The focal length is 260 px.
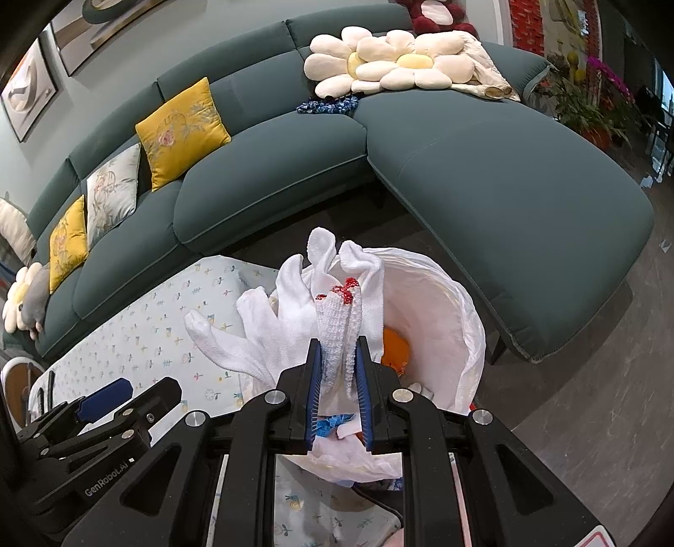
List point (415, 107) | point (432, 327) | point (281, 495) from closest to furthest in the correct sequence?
point (281, 495) < point (432, 327) < point (415, 107)

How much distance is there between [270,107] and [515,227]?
1098mm

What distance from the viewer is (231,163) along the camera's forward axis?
0.768 m

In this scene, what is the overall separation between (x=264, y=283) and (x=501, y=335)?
43.8 cm

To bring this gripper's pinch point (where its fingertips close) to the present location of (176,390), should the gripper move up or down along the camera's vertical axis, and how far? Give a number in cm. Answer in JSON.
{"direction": "down", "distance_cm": 3.0}

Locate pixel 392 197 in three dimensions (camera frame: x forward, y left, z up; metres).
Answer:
(1.071, -0.230, 0.367)

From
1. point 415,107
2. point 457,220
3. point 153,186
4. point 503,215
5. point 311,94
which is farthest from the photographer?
point 311,94

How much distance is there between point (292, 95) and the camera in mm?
959

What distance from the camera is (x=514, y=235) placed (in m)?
0.380

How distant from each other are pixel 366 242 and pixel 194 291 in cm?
68.9

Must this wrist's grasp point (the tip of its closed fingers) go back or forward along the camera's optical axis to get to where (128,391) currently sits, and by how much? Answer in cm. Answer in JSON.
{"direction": "forward", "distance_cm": 2.2}

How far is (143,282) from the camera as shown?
767 mm

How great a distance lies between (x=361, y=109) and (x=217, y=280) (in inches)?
31.42

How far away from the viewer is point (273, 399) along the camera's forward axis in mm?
74

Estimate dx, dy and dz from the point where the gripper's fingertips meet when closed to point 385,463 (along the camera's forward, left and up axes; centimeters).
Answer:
(4.9, -3.8, -11.5)

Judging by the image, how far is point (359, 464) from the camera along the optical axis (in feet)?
0.607

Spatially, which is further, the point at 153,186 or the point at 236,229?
the point at 153,186

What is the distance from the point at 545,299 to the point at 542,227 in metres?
0.141

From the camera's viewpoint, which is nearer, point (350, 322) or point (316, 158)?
point (350, 322)

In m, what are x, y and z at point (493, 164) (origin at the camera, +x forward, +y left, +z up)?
(0.461, -0.342, 0.262)

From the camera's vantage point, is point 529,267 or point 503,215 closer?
point 529,267

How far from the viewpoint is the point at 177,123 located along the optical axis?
79.5cm

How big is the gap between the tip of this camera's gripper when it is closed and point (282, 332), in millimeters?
32

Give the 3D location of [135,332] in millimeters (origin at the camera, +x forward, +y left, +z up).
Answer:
(384, 389, -95)

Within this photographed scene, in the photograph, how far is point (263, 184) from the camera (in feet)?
2.389

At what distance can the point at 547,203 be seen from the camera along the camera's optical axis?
38.4cm

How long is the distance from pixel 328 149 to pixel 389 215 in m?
0.398
